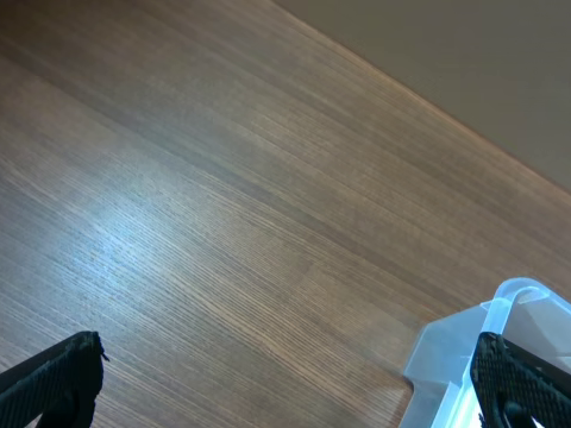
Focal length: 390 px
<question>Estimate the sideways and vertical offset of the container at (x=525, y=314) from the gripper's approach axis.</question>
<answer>18.8cm right and 13.5cm down</answer>
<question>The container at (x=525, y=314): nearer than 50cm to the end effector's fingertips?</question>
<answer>yes</answer>
